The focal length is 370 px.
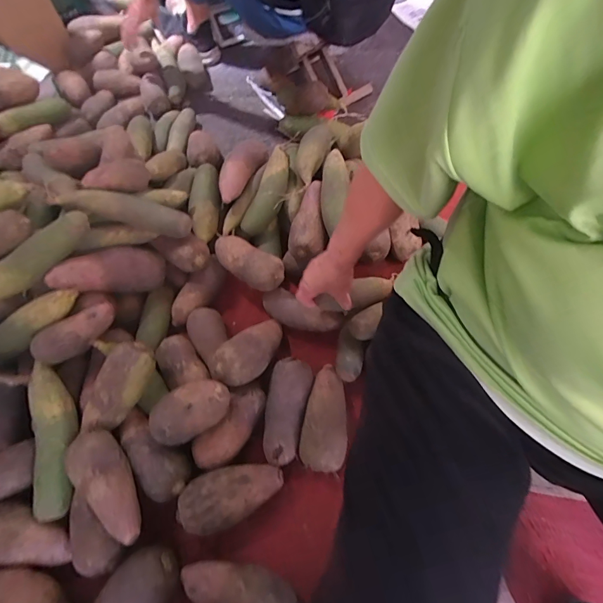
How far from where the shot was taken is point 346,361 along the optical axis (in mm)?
624

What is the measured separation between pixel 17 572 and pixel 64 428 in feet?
0.647

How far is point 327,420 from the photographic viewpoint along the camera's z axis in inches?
23.03

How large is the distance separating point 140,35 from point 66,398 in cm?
109.3

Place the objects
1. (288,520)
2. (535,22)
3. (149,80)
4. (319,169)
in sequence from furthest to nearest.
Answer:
(149,80) → (319,169) → (288,520) → (535,22)

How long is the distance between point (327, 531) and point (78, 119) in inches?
44.22

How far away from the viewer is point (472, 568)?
10.94 inches

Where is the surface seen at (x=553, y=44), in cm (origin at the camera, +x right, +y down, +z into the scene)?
(10.3, -10.5, 14.9)

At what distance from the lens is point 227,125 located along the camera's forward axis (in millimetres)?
1023

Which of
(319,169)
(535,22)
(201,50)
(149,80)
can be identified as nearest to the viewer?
(535,22)

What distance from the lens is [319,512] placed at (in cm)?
60.0

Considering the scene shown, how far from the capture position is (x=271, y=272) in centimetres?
66.7

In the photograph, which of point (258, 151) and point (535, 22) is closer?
point (535, 22)

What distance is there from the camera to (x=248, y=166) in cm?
76.2

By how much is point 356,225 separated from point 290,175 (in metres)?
0.380

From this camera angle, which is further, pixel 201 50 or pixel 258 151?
pixel 201 50

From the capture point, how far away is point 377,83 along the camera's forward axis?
1118mm

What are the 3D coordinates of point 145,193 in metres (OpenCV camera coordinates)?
(-0.294, -0.204, 0.692)

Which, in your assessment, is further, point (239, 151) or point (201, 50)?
point (201, 50)

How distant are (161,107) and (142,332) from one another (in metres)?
0.707

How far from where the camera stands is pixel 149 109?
1.038 m

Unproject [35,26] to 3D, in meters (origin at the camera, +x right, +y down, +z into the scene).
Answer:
(-0.753, -0.778, 1.038)

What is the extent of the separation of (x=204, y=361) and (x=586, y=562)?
26.35 inches
